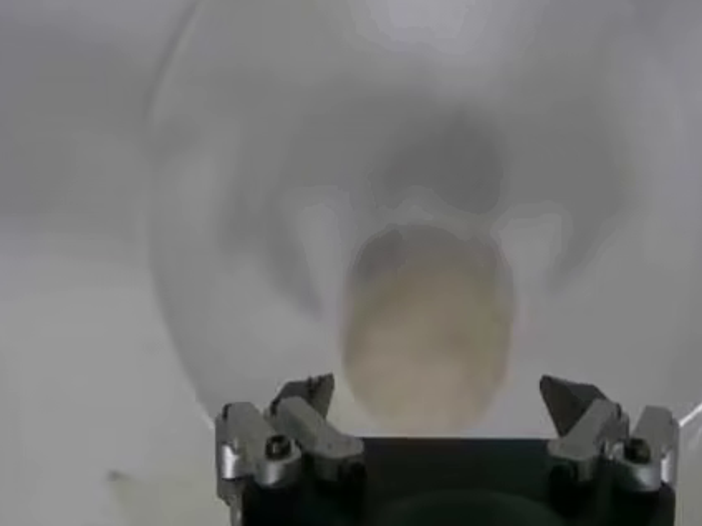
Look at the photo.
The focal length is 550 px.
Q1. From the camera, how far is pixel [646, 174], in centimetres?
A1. Close to 28.1 cm.

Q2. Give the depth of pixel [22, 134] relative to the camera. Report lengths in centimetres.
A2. Maybe 25.1 cm.

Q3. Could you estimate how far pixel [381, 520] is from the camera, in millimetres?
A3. The depth is 132 mm.

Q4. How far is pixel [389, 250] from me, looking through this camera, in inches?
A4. Close to 10.5 in.

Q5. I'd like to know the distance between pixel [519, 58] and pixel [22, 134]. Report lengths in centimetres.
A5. They're about 23.0 cm apart.

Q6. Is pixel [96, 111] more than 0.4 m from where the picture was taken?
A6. no

